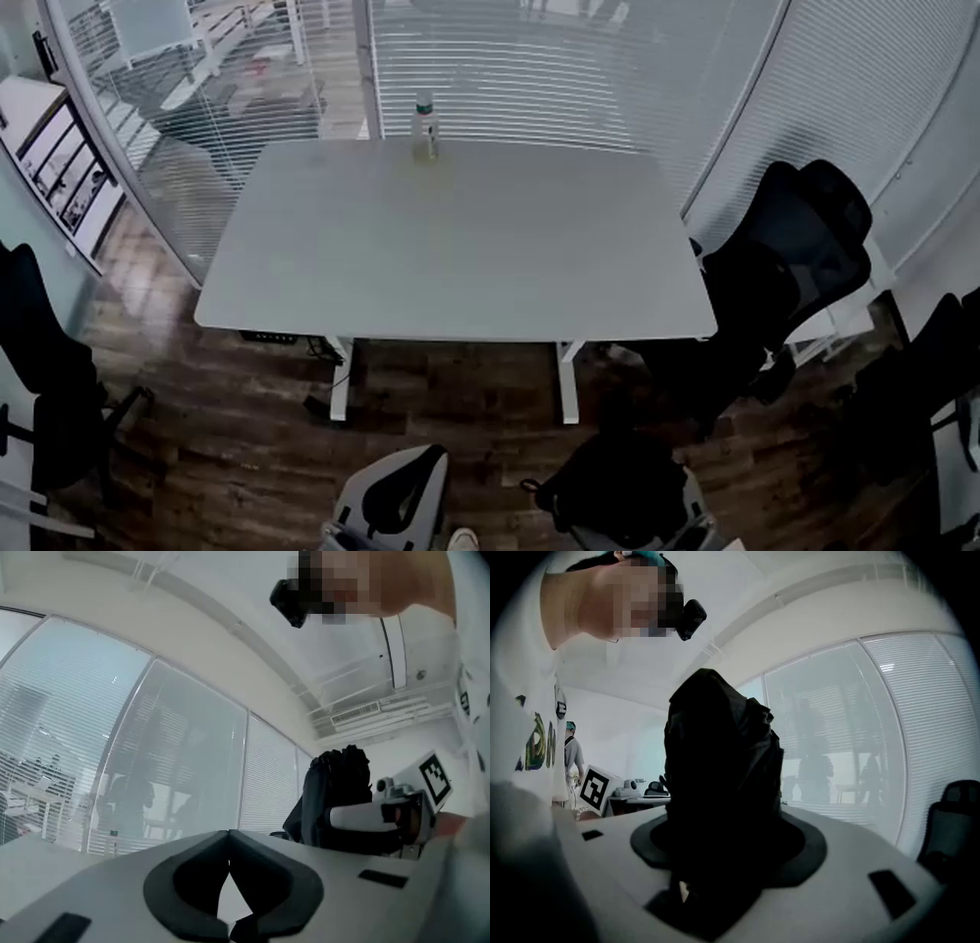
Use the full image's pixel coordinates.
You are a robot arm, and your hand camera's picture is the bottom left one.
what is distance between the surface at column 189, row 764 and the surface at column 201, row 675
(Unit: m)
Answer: Estimated: 0.90 metres.
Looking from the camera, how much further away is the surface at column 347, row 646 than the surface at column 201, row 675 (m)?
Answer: Around 0.55 metres deeper.
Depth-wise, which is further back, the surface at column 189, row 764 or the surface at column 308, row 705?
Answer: The surface at column 308, row 705, I'd say.
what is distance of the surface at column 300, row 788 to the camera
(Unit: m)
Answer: About 2.17 metres.
